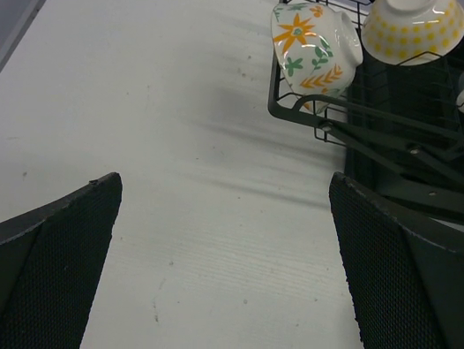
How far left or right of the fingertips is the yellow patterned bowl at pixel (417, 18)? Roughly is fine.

right by 21 cm

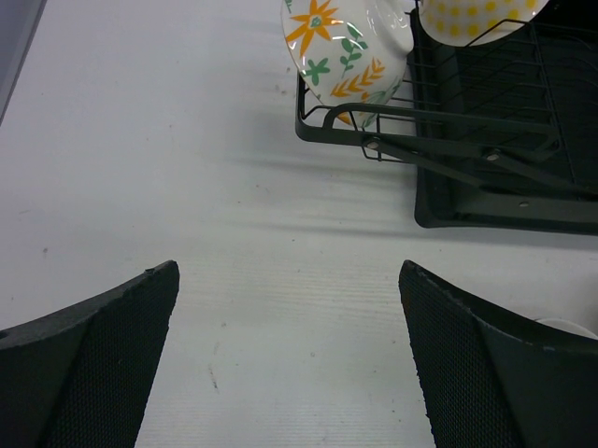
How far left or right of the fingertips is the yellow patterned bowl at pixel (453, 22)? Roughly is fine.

right by 15 cm

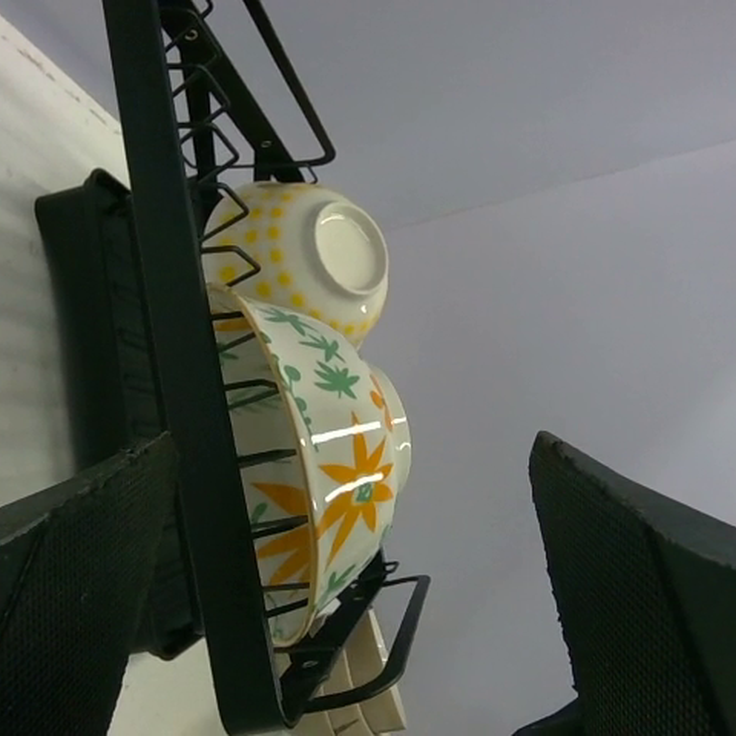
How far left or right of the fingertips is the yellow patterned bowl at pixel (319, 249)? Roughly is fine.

left by 2 cm

